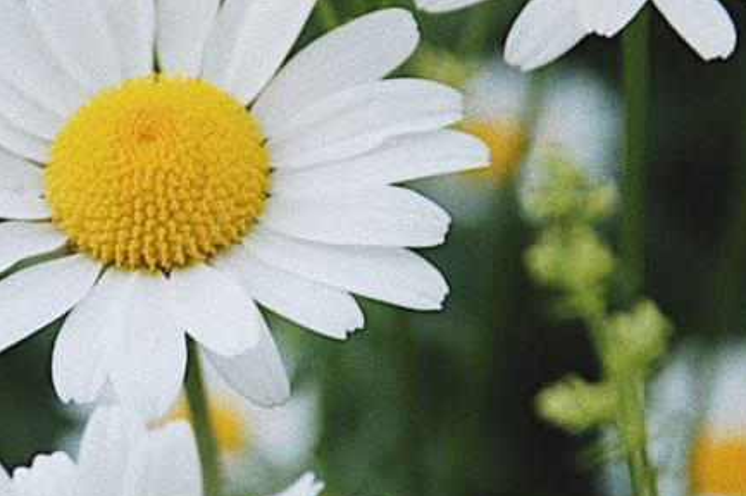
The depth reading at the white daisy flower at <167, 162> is 0.261 metres.
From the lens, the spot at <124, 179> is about 0.262 metres away.
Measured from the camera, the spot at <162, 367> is 0.249 metres away.
